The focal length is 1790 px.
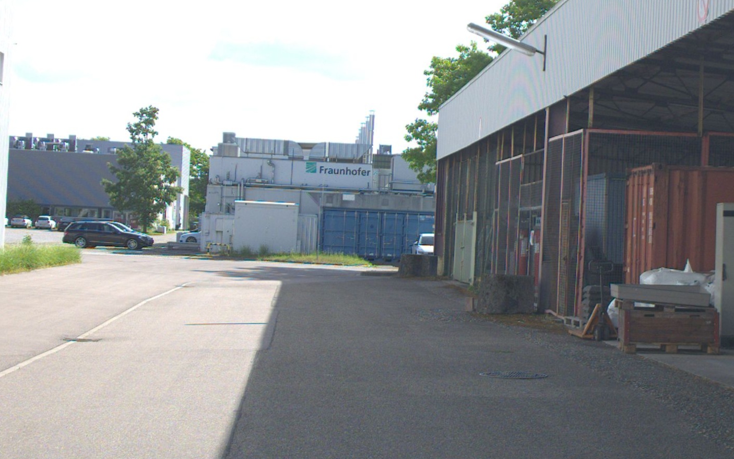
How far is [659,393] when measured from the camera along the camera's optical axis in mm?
17355

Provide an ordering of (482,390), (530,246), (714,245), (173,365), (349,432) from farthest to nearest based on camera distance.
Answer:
(530,246) > (714,245) > (173,365) > (482,390) > (349,432)

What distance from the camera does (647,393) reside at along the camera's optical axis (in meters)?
17.3

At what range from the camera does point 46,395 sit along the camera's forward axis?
1597 cm

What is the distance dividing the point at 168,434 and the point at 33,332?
12.1m

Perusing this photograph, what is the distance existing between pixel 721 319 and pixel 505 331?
16.4 ft

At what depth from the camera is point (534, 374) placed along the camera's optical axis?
19111mm

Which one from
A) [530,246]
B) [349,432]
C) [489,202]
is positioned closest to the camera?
[349,432]

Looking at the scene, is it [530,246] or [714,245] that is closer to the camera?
[714,245]

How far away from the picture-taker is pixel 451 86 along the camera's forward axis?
219ft

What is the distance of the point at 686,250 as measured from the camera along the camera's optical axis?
2692cm

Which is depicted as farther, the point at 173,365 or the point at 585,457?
the point at 173,365

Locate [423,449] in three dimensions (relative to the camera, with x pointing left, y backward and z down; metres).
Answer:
(-0.40, -12.46, 1.52)

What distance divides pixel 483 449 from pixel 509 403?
342cm

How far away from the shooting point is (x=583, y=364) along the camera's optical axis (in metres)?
21.0

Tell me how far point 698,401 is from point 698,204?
35.1 feet

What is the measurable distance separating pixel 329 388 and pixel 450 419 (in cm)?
257

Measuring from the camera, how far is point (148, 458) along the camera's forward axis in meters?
11.7

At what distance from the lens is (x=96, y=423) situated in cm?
1370

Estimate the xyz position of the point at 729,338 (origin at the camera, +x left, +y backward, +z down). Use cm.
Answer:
(-462, -2283, 138)

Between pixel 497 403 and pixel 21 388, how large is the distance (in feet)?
14.7

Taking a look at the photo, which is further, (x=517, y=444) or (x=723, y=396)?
(x=723, y=396)

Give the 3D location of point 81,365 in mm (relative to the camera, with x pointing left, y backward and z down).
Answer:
(3107, -19452, 1473)
